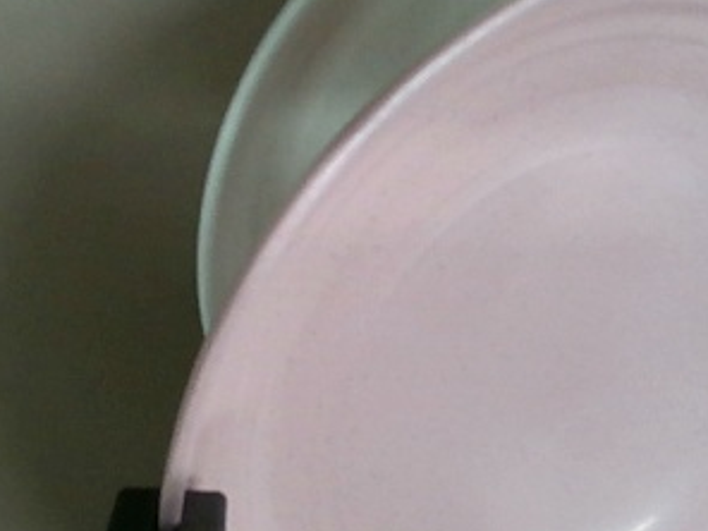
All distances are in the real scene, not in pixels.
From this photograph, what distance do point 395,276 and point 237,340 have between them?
0.04m

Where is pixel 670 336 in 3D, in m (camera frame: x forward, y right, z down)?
(0.213, 0.068, 0.015)

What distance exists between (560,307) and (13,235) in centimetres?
12.8

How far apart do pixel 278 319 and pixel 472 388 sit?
0.173 ft

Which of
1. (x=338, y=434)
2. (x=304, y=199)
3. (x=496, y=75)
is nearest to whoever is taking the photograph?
(x=304, y=199)

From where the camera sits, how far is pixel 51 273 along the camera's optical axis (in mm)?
226

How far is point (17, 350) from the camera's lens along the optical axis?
0.759ft

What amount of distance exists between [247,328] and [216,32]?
89 mm

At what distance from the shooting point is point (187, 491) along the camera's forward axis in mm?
155

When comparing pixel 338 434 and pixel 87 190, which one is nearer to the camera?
pixel 338 434

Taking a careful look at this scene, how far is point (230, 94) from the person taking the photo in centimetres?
22.2

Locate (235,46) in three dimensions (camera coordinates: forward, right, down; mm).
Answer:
(218, -28, -52)

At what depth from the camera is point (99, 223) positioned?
8.84 inches

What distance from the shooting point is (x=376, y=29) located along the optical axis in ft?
0.70

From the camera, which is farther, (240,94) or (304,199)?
(240,94)

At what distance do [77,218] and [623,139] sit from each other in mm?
126

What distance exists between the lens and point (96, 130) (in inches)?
8.48

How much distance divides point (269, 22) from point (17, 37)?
0.193 ft

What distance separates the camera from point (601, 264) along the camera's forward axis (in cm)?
19.9

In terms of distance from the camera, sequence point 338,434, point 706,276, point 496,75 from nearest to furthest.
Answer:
point 496,75 → point 338,434 → point 706,276

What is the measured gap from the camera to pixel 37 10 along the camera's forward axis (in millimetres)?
201

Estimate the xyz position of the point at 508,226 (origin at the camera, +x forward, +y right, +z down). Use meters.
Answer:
(0.186, 0.029, -0.008)
